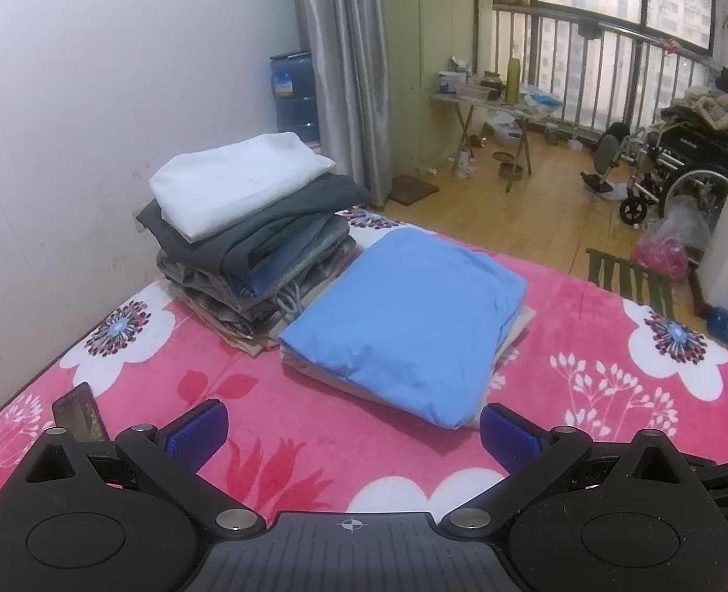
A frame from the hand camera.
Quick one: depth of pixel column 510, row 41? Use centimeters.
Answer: ~238.8 cm
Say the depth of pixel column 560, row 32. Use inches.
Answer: ~83.6 in
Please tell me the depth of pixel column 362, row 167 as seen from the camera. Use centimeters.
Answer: ~166.2 cm
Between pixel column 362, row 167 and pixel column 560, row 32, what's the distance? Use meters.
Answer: ~2.027 m
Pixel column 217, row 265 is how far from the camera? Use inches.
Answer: ~16.9 in
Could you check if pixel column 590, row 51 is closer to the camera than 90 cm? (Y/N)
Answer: N
